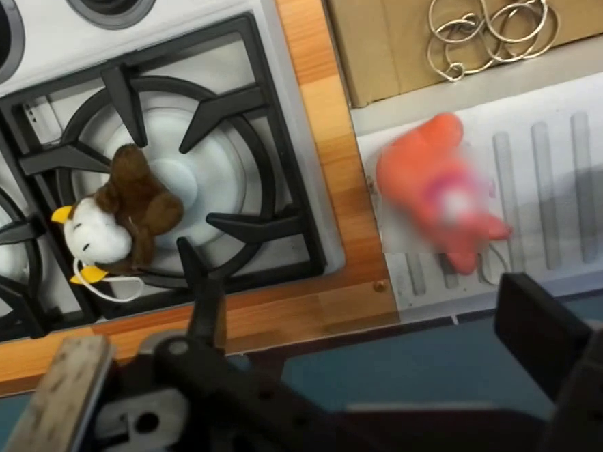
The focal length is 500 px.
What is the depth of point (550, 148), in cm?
24.5
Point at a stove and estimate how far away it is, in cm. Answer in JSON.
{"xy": [49, 57], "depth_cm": 24.3}
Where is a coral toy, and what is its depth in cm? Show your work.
Location: (425, 172)
Endpoints: (409, 132), (472, 272)
Span in pixels = sqrt((472 - 409)^2 + (272 - 132)^2) = 154 px
Real span ≈ 8.1 cm
Depth = focal length * real span / span in pixels = 500 * 8.1 / 154 = 26.3 cm
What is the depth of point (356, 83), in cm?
33.2
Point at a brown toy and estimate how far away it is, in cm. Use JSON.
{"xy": [137, 199], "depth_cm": 23.8}
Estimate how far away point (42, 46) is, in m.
0.241
